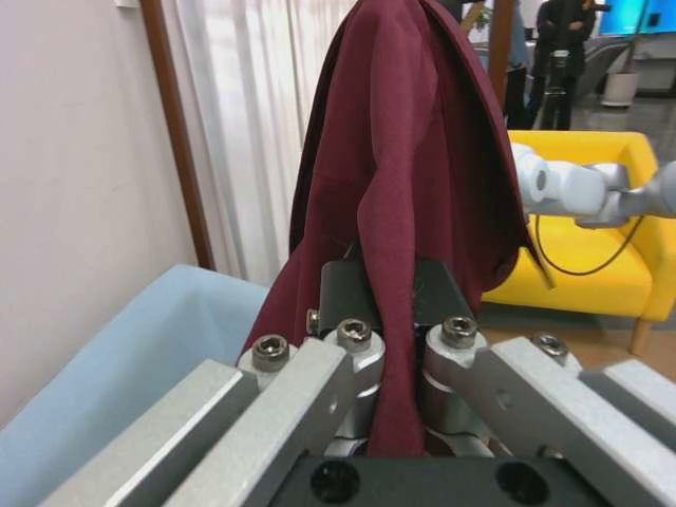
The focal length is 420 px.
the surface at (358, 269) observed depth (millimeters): 162
